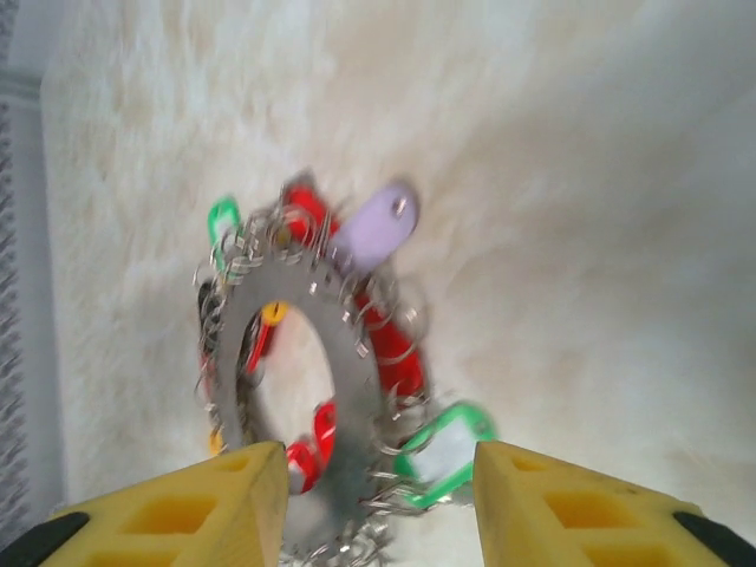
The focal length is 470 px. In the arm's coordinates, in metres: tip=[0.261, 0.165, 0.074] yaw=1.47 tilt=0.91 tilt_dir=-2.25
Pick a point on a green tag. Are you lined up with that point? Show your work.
Green tag: at (447, 447)
Spot straight below the gripper: (540, 405)
Offset right in the image ≈ -0.034 m
Offset up in the image ≈ -0.021 m
Image right, in the arm's axes = (cos(yaw), sin(yaw)) = (cos(1.47), sin(1.47)) = (0.101, 0.995)
Image up, in the arm's axes = (-sin(yaw), cos(yaw)) = (-0.995, 0.101)
Move = offset right * image right + offset up * image up = -0.034 * (0.101, 0.995) + (-0.021) * (-0.995, 0.101) = (0.017, -0.036) m
Goal = tip + move = (0.261, 0.165) + (0.017, -0.036) = (0.278, 0.129) m
Length of the move = sqrt(0.017^2 + (-0.036)^2) = 0.040 m
Lined up (within 0.02 m)? 0.040 >= 0.02, so no
